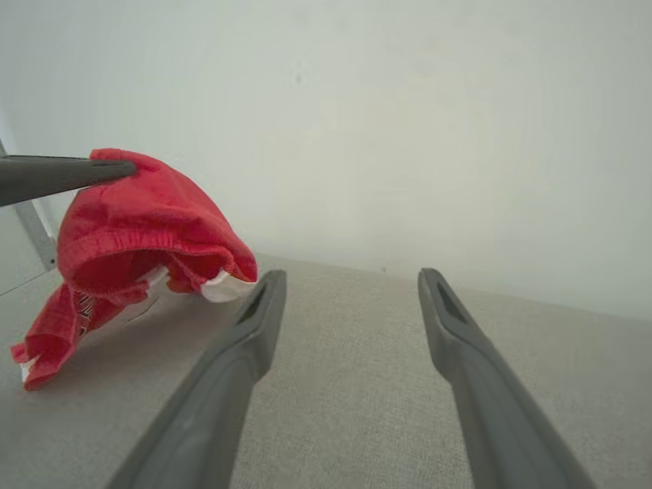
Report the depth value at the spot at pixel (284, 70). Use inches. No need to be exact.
21 in, roughly.
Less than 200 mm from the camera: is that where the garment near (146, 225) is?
no
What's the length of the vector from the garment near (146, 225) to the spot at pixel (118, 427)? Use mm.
About 153 mm.
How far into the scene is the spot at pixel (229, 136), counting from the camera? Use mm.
Roughly 648 mm.
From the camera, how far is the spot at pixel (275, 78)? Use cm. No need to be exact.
56 cm.
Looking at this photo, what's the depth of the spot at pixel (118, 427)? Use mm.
It's about 261 mm away.
